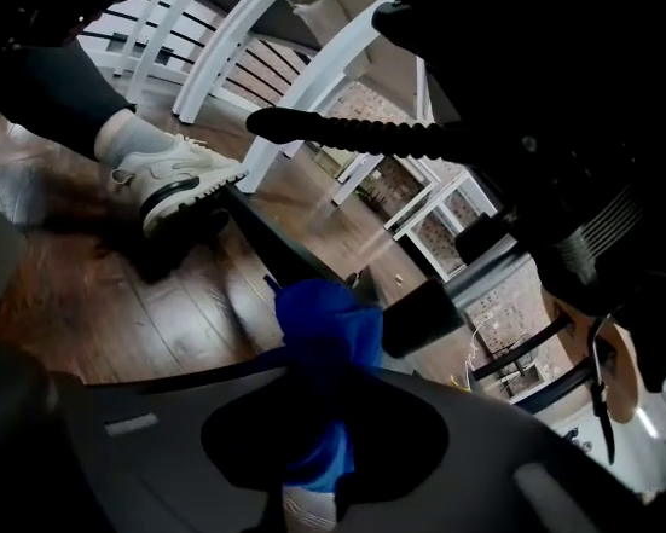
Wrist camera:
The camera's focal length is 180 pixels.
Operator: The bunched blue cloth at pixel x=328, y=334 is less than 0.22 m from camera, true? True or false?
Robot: true
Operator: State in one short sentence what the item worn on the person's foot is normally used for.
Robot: It is used to protect and cushion the foot while walking.
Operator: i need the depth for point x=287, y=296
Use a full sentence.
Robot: The camera sees point x=287, y=296 at a depth of 0.11 m.
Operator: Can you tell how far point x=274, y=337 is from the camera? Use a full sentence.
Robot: From the viewpoint of this photo, point x=274, y=337 is 0.28 m away.
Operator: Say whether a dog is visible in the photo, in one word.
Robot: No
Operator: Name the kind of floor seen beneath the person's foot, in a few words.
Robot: Shiny brown wood-look floor
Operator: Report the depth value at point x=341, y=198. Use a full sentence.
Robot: The depth of point x=341, y=198 is 1.11 m.
